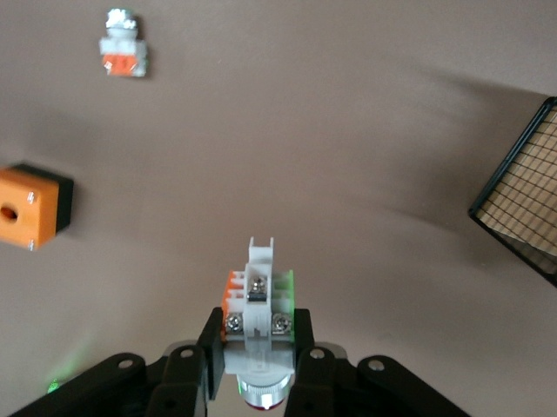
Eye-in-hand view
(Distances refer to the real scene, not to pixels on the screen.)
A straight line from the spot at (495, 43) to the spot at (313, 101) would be 20.0 centimeters long.
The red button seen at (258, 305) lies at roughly 13.3 centimeters from the camera.
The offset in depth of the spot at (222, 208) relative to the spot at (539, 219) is 10.1 centimeters.
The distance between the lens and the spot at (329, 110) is 39.0 centimeters.
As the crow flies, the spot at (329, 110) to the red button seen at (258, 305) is 30.7 centimeters.
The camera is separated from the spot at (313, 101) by 38.6 centimeters.
